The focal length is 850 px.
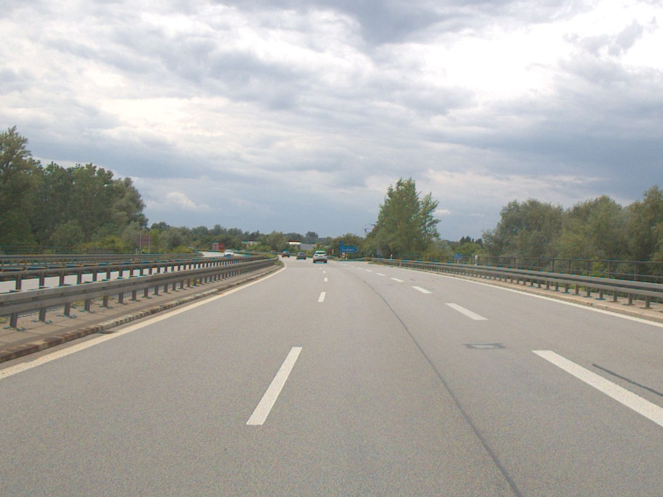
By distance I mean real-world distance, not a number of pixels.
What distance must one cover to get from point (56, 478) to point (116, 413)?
93.8 inches

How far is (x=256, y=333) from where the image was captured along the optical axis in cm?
1602

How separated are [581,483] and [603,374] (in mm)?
5062

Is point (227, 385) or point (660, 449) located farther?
point (227, 385)

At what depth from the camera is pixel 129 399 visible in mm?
8928

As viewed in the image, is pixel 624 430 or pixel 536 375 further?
pixel 536 375

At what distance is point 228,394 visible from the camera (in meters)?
9.20

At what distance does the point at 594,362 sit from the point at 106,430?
681 cm

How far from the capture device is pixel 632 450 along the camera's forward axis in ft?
21.5

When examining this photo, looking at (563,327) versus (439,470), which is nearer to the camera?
(439,470)

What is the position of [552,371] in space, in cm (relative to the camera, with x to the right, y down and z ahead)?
(278, 149, 1057)

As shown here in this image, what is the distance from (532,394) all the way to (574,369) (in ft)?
6.66

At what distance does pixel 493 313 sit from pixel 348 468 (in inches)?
589

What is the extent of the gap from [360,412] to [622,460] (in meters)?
2.73

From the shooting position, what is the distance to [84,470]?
6056mm

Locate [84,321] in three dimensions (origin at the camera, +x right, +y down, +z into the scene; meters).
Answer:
(-4.85, 1.37, 16.95)

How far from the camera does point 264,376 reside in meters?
10.5

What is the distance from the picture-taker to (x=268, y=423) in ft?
25.0

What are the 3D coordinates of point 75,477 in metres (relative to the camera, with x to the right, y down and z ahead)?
(-1.75, 1.49, 5.88)

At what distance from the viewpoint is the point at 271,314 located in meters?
20.8

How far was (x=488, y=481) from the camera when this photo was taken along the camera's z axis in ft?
18.5

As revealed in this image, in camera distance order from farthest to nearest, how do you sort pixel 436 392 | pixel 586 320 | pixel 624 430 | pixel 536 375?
pixel 586 320 > pixel 536 375 > pixel 436 392 > pixel 624 430

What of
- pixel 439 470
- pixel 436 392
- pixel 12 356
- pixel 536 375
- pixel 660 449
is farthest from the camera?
pixel 12 356
